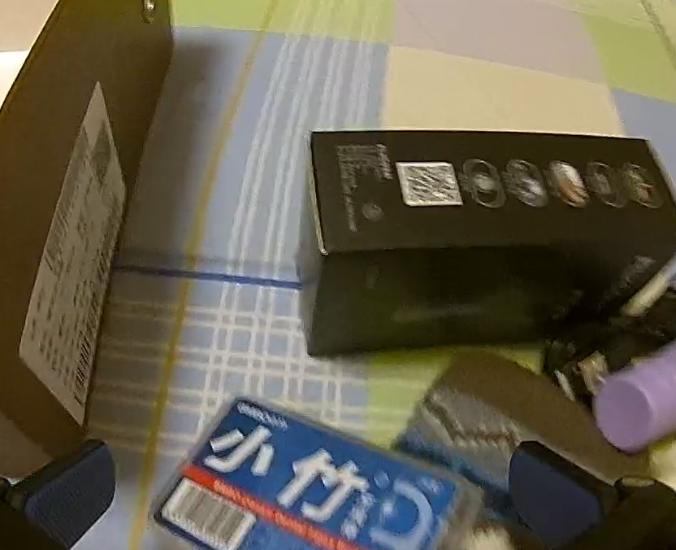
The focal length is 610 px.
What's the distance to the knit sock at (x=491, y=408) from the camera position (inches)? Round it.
I'd estimate 8 inches.
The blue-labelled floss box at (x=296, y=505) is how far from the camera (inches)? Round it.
I'd estimate 6 inches.
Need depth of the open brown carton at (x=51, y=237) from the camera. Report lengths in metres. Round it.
Close to 0.16 metres.
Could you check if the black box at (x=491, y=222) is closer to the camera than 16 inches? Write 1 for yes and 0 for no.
1
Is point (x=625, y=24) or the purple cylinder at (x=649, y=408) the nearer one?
That would be the purple cylinder at (x=649, y=408).
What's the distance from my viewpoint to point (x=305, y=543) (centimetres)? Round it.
Point (x=305, y=543) sits about 15 centimetres away.
